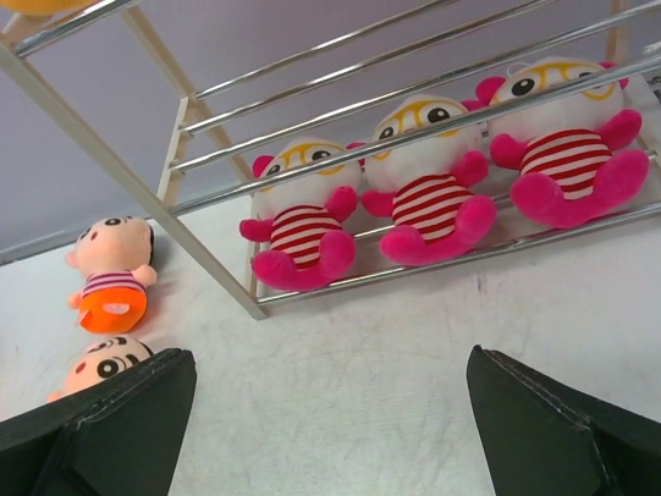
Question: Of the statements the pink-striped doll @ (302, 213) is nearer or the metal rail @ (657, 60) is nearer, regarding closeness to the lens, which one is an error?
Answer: The pink-striped doll is nearer

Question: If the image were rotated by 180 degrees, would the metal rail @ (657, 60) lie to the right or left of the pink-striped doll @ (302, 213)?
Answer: Left

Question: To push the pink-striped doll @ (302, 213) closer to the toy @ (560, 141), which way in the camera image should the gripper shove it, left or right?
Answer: Right

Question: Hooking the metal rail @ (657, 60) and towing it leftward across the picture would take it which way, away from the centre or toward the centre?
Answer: Toward the centre

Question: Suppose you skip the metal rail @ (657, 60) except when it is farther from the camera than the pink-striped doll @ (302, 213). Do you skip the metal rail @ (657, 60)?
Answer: Yes

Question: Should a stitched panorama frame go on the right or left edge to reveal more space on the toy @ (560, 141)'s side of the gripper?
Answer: Right

